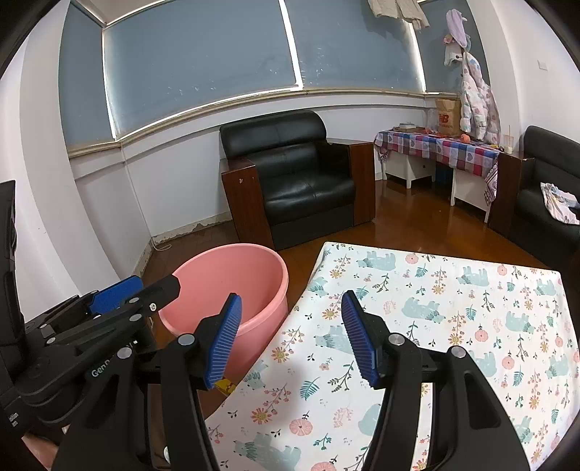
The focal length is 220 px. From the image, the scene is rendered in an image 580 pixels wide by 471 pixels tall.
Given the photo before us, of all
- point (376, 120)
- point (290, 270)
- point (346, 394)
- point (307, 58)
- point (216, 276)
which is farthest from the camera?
point (376, 120)

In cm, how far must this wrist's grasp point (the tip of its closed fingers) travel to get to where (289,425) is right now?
16.2

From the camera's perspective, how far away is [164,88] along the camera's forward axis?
4.054ft

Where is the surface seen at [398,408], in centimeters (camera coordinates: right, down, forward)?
(3.0, 4.7, 4.3)

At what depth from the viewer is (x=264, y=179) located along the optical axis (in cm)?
148.2

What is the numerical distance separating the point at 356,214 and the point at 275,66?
1.38 meters

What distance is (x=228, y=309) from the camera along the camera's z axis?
0.333ft

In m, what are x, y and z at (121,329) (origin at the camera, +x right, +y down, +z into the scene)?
(-0.075, 0.040, 0.071)

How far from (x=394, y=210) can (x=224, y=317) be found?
172.4 centimetres

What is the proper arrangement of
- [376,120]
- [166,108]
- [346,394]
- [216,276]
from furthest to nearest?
1. [376,120]
2. [166,108]
3. [216,276]
4. [346,394]

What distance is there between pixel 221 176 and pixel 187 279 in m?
0.76

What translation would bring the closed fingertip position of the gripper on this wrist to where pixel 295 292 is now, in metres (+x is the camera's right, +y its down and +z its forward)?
(0.020, 0.219, 0.913)

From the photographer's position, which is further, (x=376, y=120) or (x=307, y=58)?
(x=376, y=120)

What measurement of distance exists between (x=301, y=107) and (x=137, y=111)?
1359 mm

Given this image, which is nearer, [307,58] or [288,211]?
[288,211]

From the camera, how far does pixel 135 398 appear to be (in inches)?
1.73

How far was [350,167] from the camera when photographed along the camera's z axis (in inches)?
48.95

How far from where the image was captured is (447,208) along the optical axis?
1479 millimetres

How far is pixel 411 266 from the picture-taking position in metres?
0.34

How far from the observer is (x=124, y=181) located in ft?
4.53

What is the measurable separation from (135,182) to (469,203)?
2.72m

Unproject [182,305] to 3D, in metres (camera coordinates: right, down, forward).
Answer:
(-0.206, 0.126, 0.373)

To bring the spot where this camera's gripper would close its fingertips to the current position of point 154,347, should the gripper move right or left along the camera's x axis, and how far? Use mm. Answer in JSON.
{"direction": "left", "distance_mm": 71}

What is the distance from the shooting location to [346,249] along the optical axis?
15.85 inches

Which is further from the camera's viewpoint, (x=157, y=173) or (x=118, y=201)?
(x=157, y=173)

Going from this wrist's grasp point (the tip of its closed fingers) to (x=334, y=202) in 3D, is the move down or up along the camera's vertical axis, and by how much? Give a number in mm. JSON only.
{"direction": "up", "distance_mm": 248}

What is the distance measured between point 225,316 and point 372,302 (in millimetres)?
259
